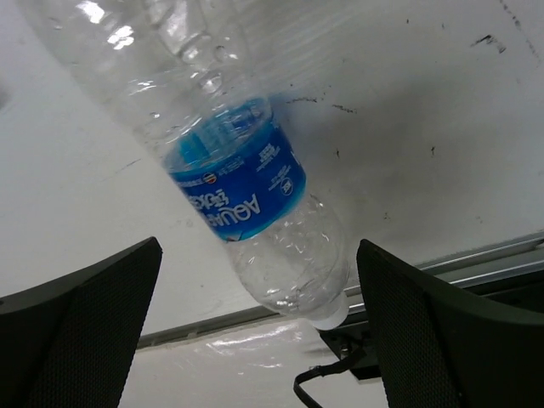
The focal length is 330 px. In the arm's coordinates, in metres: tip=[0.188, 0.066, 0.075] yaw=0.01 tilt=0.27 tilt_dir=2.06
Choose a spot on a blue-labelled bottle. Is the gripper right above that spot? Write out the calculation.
Blue-labelled bottle: at (165, 64)
Spot straight below the gripper: (260, 237)
Gap right in the image ≈ -0.056 m
Gap up in the image ≈ 0.061 m
Image right, in the arm's axes = (cos(yaw), sin(yaw)) = (cos(0.01), sin(0.01)) = (1.000, 0.010)
Image up, in the arm's axes = (-sin(yaw), cos(yaw)) = (-0.010, 1.000)
Move = gap right × image right + gap up × image up = -0.056 × (1.000, 0.010) + 0.061 × (-0.010, 1.000) = (-0.057, 0.060) m
Target = tip + move = (0.188, 0.066) + (-0.057, 0.060) = (0.131, 0.126) m
Distance to move = √((-0.057)² + 0.060²) = 0.083 m
Lined up (within 0.02 m)? 0.083 ≥ 0.02, so no
